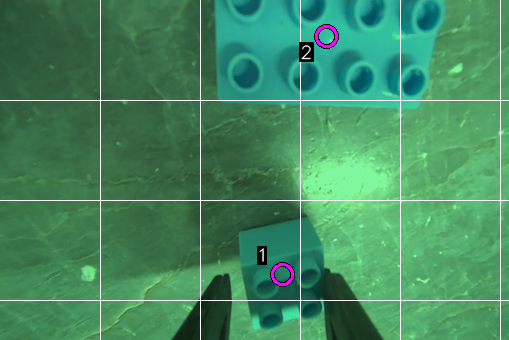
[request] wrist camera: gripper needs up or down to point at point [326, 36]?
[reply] up
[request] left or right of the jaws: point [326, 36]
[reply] right
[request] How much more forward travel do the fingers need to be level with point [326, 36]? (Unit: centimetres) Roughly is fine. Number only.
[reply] 1
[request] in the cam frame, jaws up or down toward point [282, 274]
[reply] up
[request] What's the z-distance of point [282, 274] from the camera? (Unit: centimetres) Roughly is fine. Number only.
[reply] 9
